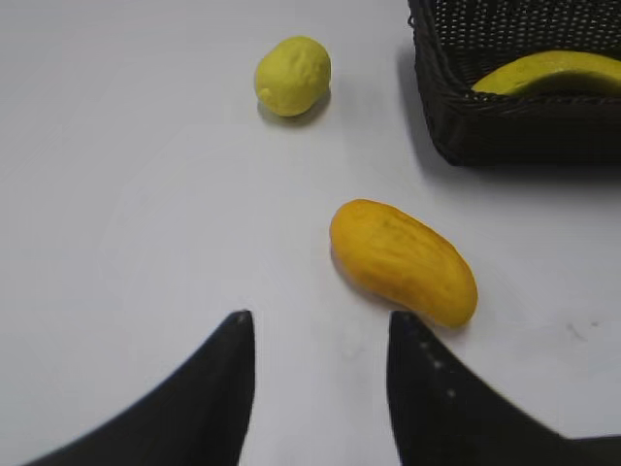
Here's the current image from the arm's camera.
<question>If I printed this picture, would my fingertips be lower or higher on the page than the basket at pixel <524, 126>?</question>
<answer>lower</answer>
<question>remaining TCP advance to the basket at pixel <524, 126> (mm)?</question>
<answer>about 275 mm</answer>
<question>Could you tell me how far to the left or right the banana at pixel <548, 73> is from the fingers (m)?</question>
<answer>right: 0.212 m</answer>
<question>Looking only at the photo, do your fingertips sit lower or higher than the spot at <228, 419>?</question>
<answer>higher</answer>
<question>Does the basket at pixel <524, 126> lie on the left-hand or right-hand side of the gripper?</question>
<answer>right</answer>
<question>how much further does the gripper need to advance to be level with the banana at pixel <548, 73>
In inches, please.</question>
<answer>about 14.2 in</answer>
